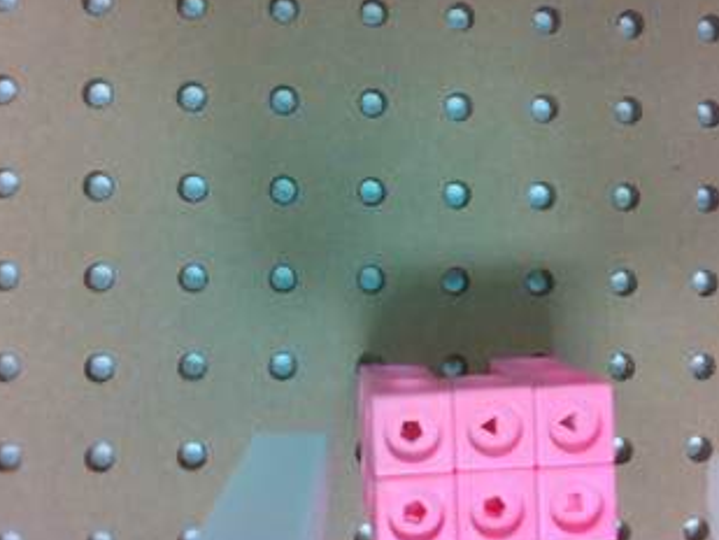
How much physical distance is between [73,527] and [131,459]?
0.025 metres

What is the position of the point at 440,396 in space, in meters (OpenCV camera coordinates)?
(0.019, 0.030, 0.169)

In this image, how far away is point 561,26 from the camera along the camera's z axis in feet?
0.686

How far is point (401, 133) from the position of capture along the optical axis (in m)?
0.206

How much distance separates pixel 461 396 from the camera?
0.557 feet

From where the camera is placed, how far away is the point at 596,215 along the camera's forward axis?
212mm

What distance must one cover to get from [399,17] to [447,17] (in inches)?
0.56

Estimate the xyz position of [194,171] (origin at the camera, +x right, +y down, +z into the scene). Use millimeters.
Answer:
(-46, -28, 201)

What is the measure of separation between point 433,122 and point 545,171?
36 mm

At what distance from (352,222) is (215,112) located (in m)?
0.049

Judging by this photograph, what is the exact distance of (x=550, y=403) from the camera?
0.566 feet

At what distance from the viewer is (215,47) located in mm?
200

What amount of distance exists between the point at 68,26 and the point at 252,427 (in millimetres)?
122

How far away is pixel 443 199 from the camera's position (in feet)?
0.682

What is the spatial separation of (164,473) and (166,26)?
12.5 cm

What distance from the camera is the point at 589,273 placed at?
21.3 cm

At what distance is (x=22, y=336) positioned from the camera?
0.654 feet

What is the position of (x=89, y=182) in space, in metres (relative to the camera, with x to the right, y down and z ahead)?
(-0.075, -0.024, 0.201)
